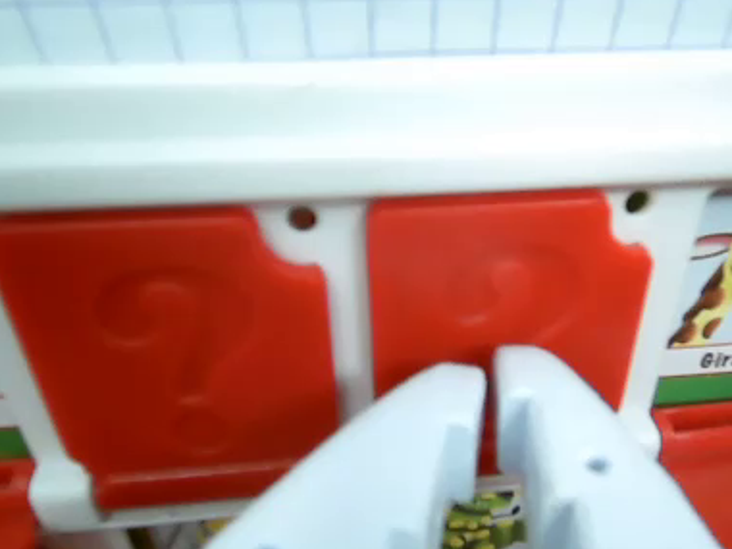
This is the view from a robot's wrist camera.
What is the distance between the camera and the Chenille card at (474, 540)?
0.095 m

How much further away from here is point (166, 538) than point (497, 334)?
0.024 m

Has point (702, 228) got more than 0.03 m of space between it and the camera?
yes

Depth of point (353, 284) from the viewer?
0.064 m

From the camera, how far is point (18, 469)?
0.076 m

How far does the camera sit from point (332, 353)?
0.066 m

